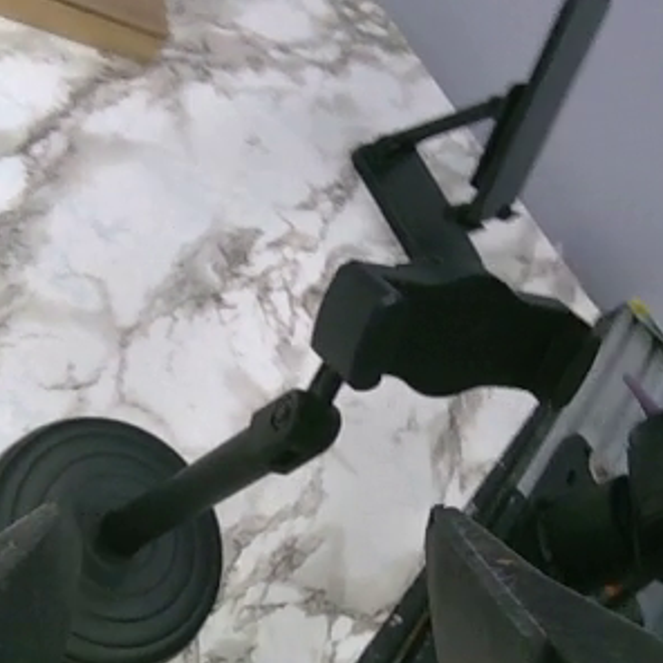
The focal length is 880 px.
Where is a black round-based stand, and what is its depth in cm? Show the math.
Position in the image: (144, 603)
Edge pixels: (27, 437), (183, 645)
Size in pixels = sqrt((183 - 27)**2 + (645 - 437)**2) = 260 px
Actual size ~ 10.9 cm
Distance = focal length * actual size / size in pixels = 880 * 10.9 / 260 = 36.9 cm
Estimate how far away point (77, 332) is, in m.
0.412
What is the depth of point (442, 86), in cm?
75.7
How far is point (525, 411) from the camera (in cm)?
61.7
